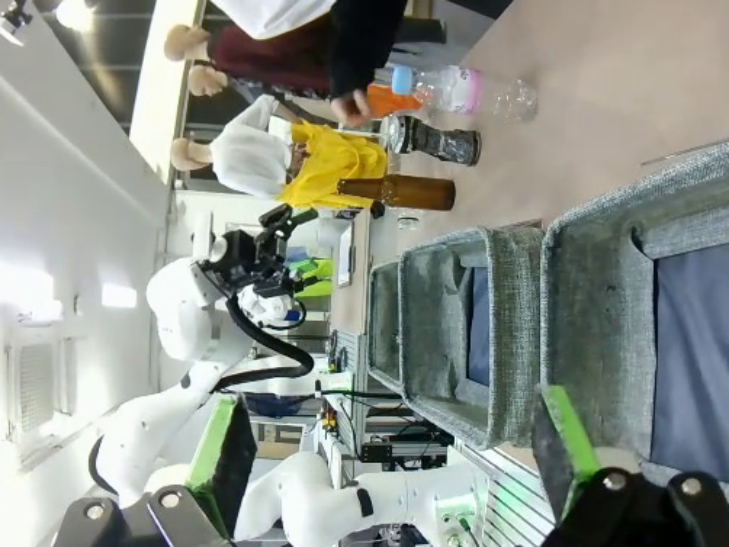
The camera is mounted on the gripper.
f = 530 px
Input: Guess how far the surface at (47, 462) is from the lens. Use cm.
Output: Approx. 258.5 cm.
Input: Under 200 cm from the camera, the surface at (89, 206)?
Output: No.
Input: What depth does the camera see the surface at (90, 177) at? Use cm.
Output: Approx. 346.0 cm.
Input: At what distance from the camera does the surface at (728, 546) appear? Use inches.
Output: Approx. 3.0 in.
